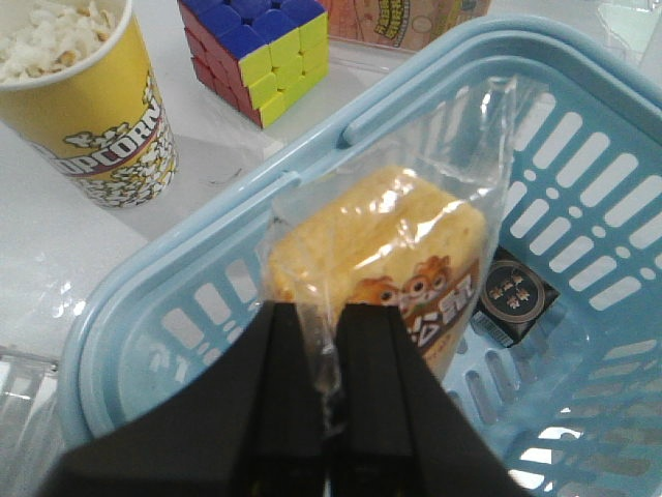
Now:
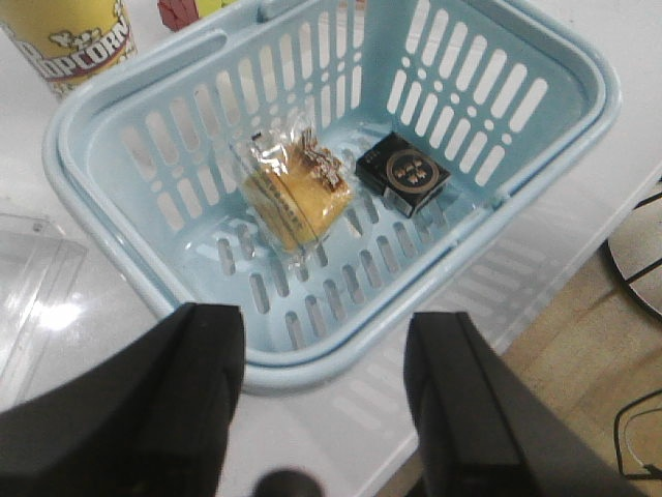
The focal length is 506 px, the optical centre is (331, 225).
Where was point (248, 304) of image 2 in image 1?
hidden
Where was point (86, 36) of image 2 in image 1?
[110, 134]
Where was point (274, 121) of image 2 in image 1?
hidden
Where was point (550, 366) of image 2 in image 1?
hidden
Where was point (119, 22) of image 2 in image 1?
[150, 107]
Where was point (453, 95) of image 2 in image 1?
[574, 208]
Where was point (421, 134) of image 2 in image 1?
[518, 235]
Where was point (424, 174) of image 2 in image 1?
[527, 295]
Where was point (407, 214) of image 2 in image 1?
[504, 345]
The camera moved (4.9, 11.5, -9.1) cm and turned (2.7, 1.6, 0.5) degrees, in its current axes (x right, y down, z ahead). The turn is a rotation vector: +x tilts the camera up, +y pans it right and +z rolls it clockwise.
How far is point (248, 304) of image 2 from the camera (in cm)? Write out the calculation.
Same point in image 1: hidden, so can't triangulate
Depth ~ 43.3 cm
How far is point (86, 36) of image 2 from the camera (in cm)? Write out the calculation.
Same point in image 1: (110, 134)
Lens distortion: small
Without the rotation = (110, 134) rotated by (-2.7, -1.6, -0.5) degrees = (94, 159)
Disparity in y = 159 - 36 = 123 px
Pixels from centre = 159 - 225 = -66 px
Depth = (focal length * move down - pixels from centre * move ahead) / disparity = (506 * 11.5 - (-66) * (-9.1)) / 123 = (5819 - 600.6) / 123 = 5218.4 / 123 = 42.4 cm
